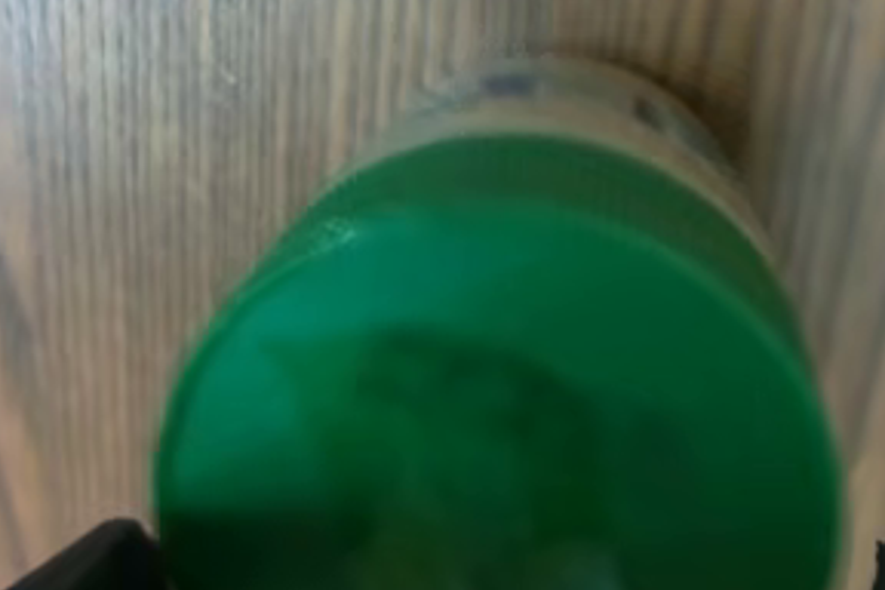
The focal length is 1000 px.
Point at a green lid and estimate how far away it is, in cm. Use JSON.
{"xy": [502, 480], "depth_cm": 8.3}
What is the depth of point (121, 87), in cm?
17.2
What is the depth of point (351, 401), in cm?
8.2
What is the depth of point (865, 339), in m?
0.175
